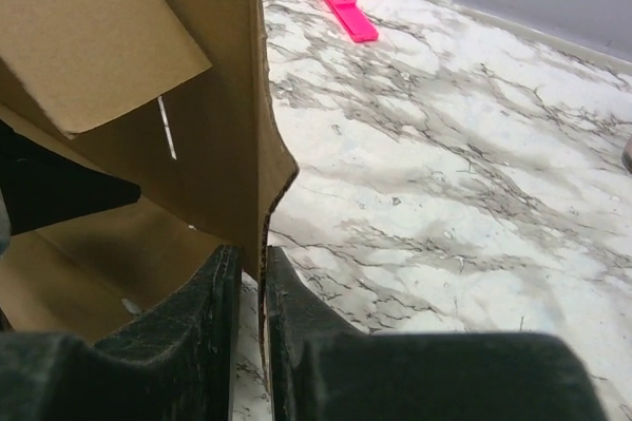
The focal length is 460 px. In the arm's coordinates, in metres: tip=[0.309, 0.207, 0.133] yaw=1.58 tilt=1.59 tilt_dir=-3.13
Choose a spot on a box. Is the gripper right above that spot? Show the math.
Box: pixel (92, 31)
Going straight down, the gripper lands at: (243, 384)
Offset right in the picture ≈ -0.047 m
Offset up in the picture ≈ 0.034 m
Picture right, in the arm's axes = (cos(yaw), sin(yaw)) = (cos(1.58), sin(1.58)) = (-0.009, 1.000)
Picture up, in the arm's axes = (-sin(yaw), cos(yaw)) = (-1.000, -0.009)
Move = offset right · picture right + offset up · picture up = -0.047 · (-0.009, 1.000) + 0.034 · (-1.000, -0.009) = (-0.034, -0.047) m
New position = tip + move = (0.309, 0.207) + (-0.034, -0.047) = (0.275, 0.160) m
Distance to move = √((-0.034)² + (-0.047)²) = 0.058 m
Lined up (within 0.02 m)? 0.058 ≥ 0.02, so no
